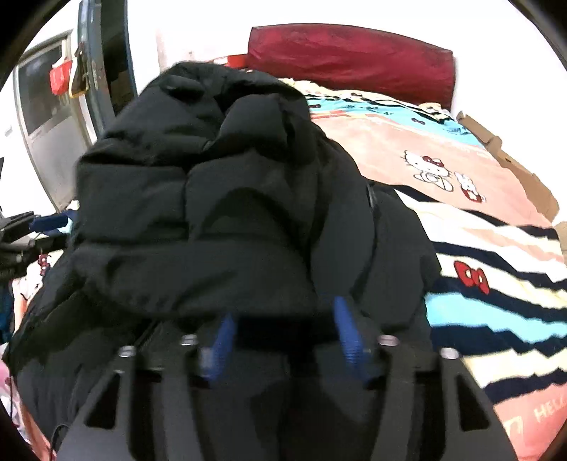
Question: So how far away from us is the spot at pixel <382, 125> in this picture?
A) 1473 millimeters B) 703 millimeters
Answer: B

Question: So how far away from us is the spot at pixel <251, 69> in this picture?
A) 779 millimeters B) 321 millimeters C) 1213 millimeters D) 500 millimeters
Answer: C

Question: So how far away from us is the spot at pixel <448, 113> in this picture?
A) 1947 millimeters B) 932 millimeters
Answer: B

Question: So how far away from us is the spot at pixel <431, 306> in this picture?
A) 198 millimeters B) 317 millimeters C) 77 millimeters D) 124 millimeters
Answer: A

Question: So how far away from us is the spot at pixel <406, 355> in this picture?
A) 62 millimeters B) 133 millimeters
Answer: A

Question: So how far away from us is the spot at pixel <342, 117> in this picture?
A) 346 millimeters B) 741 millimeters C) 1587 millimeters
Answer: B

